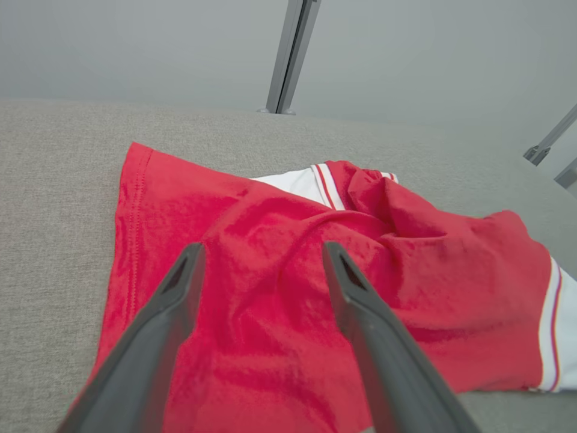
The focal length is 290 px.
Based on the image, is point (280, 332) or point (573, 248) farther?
point (573, 248)

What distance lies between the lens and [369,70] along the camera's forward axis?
73.9 centimetres

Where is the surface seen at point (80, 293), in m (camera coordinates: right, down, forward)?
(-0.130, 0.048, 0.173)

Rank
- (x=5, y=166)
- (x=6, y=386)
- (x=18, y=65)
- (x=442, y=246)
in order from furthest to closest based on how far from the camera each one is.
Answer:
(x=18, y=65) → (x=5, y=166) → (x=442, y=246) → (x=6, y=386)

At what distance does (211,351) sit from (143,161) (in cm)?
15.4

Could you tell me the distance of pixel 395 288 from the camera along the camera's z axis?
0.623 feet

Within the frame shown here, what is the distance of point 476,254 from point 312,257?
0.362 feet

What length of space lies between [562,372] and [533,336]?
3.9 cm

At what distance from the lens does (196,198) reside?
0.708 feet

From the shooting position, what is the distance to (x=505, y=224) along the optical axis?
25.4 centimetres

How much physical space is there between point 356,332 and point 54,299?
185 mm

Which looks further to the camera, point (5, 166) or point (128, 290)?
point (5, 166)

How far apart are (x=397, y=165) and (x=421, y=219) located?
20.2 cm

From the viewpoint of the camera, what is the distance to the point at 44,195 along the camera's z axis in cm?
21.7

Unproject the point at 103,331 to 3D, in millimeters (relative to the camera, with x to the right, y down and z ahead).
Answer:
(-106, 66, 159)

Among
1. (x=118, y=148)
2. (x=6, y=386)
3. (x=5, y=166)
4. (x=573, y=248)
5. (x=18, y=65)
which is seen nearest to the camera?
(x=6, y=386)

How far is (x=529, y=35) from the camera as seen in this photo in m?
0.771

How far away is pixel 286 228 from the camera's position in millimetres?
204

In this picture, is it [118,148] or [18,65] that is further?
[18,65]

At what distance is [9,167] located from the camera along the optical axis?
229 mm

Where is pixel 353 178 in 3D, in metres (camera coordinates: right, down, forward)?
(0.065, -0.038, 0.300)

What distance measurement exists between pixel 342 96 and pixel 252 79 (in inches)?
9.64

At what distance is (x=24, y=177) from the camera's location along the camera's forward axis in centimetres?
22.5
